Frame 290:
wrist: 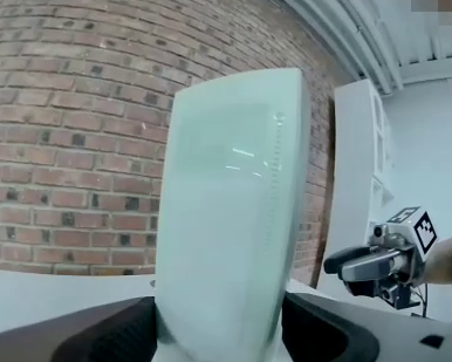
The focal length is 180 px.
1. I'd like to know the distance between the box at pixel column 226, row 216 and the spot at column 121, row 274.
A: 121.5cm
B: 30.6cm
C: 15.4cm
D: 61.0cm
D
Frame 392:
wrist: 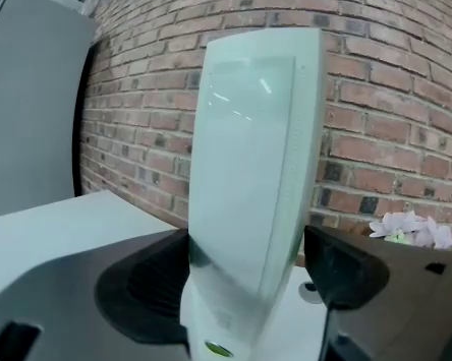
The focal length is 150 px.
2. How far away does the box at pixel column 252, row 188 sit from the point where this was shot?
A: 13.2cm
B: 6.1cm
B
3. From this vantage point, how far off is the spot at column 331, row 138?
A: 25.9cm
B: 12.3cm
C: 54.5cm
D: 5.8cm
A
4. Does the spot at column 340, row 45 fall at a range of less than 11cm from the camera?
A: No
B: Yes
A
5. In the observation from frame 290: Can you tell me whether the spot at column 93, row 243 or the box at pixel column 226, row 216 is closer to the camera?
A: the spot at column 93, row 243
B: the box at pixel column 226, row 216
B
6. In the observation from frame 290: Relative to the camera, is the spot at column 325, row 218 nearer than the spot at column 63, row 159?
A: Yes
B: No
B
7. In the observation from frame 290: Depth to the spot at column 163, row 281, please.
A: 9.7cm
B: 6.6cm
B
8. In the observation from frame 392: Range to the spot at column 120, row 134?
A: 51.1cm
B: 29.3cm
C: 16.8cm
A
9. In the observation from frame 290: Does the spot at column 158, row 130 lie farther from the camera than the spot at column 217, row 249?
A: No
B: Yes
B
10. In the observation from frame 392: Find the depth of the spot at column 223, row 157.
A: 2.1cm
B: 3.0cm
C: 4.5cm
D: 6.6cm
D
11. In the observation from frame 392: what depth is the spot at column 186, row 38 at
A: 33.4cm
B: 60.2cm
A
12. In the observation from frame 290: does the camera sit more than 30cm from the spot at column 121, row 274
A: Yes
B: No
A
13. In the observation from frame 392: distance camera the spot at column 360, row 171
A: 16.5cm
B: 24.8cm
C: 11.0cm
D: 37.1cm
B
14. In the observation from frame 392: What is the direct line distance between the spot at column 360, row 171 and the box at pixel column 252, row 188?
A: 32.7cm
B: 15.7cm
A
